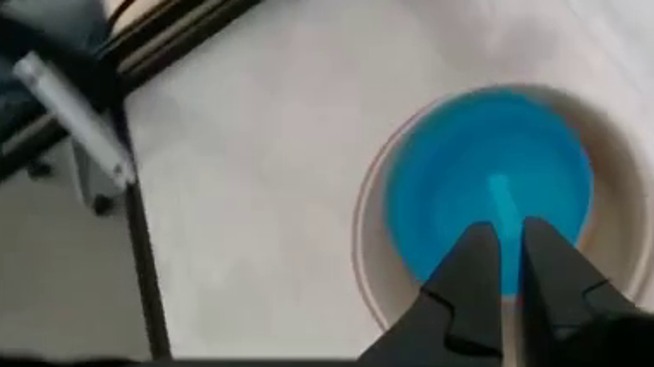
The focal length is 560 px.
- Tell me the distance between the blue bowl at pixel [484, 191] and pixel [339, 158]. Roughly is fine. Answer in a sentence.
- A string stretched from the blue bowl at pixel [484, 191] to pixel [339, 158] would measure 189 mm.
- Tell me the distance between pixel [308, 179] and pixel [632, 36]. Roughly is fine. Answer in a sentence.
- A string stretched from pixel [308, 179] to pixel [632, 36] would measure 284 mm.
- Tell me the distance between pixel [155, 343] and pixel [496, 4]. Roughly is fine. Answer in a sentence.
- A string stretched from pixel [155, 343] to pixel [496, 4] would measure 415 mm.
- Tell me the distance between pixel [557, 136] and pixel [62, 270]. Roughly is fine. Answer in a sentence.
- A string stretched from pixel [557, 136] to pixel [62, 270] would measure 560 mm.
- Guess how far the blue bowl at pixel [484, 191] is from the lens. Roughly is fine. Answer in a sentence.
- The blue bowl at pixel [484, 191] sits 308 mm from the camera.
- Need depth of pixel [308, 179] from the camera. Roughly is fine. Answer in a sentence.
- Pixel [308, 179] is at a depth of 488 mm.
